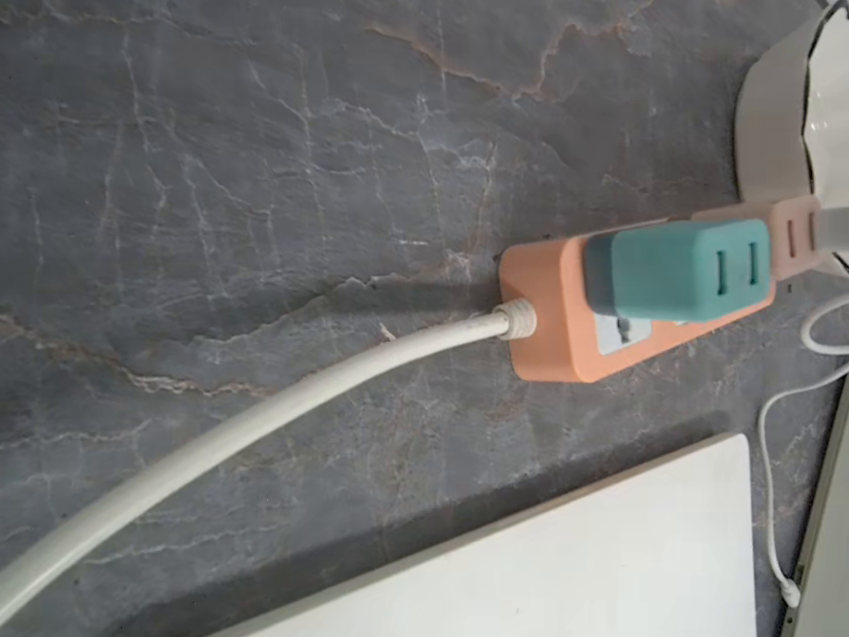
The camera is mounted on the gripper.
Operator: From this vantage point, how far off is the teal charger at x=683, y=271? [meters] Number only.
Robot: 0.183
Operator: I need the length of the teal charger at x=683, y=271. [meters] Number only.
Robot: 0.058
